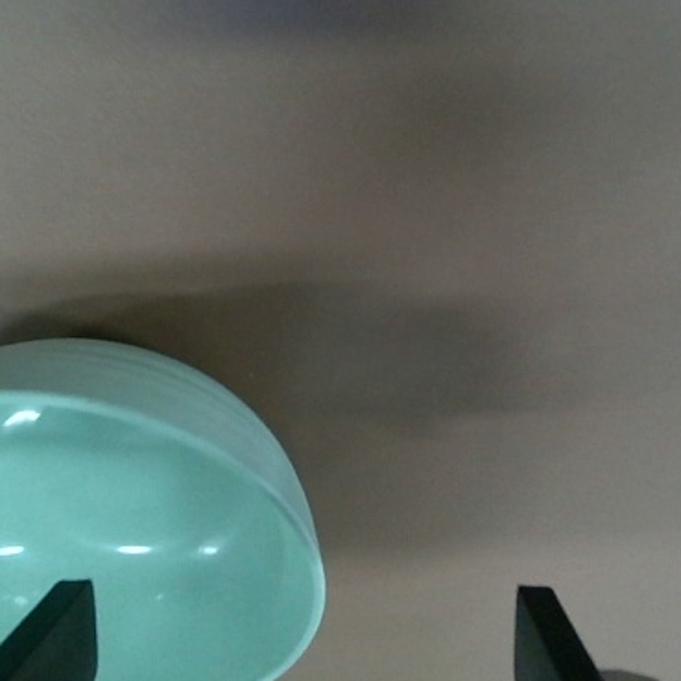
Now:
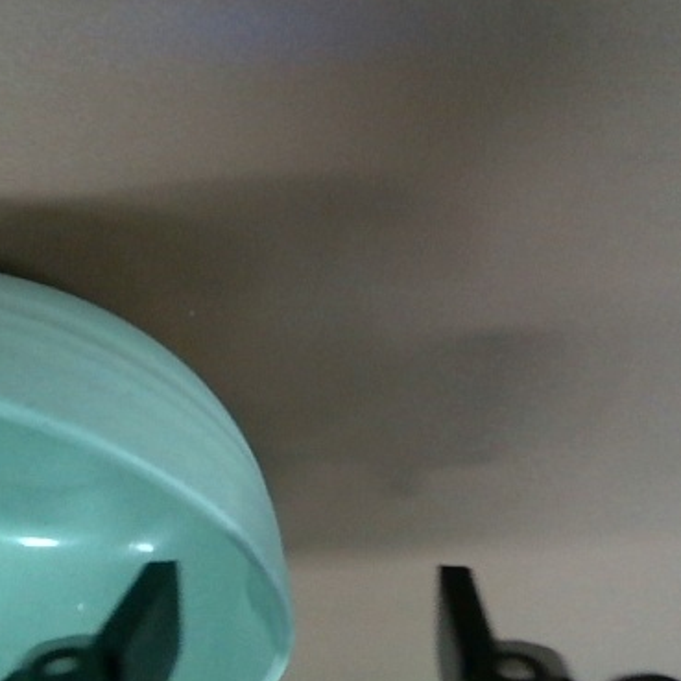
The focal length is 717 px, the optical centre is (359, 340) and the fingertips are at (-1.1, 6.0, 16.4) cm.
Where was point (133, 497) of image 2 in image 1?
[202, 510]
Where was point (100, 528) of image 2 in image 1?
[178, 537]
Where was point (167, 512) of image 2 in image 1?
[228, 520]
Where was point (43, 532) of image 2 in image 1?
[131, 539]
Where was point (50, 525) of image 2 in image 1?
[137, 534]
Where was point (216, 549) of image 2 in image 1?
[263, 524]
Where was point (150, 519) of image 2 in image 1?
[215, 527]
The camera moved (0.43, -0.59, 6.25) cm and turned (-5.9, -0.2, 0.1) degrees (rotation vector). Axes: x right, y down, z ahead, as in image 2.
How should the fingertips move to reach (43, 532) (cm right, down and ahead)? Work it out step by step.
Same point in image 1: (131, 539)
Lens distortion: small
Without the rotation = (131, 539) rotated by (5.9, 0.2, -0.1) degrees = (139, 462)
Parallax in x = 139 - 43 = 96 px
Pixels from centre = 139 - 359 = -220 px
Depth = (focal length * move right - pixels from centre * move ahead) / parallax = (717 * 0.43 - (-220) * 6.25) / 96 = (308.31 - (-1375)) / 96 = 1683.31 / 96 = 17.5 cm
Right of the camera = (x - centre x) * depth / focal length = (43 - 359) * 17.5 / 717 = -7.7 cm
Down from the camera = (y - centre y) * depth / focal length = (532 - 340) * 17.5 / 717 = 4.7 cm
Offset = (right, down, depth) - fingertips = (-7.7, 4.7, 17.5) - (-1.1, 6.0, 16.4) = (-6.6, -1.3, 1.1) cm
Between the fingers? no
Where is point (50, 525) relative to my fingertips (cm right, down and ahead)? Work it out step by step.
Same point in image 1: (137, 534)
Lens distortion: small
Without the rotation = (137, 534) rotated by (5.9, 0.2, -0.1) degrees = (145, 457)
Parallax in x = 145 - 50 = 95 px
Pixels from centre = 145 - 359 = -214 px
Depth = (focal length * move right - pixels from centre * move ahead) / parallax = (717 * 0.43 - (-214) * 6.25) / 95 = (308.31 - (-1337.5)) / 95 = 1645.81 / 95 = 17.3 cm
Right of the camera = (x - centre x) * depth / focal length = (50 - 359) * 17.3 / 717 = -7.5 cm
Down from the camera = (y - centre y) * depth / focal length = (525 - 340) * 17.3 / 717 = 4.5 cm
Offset = (right, down, depth) - fingertips = (-7.5, 4.5, 17.3) - (-1.1, 6.0, 16.4) = (-6.4, -1.5, 0.9) cm
Between the fingers? no
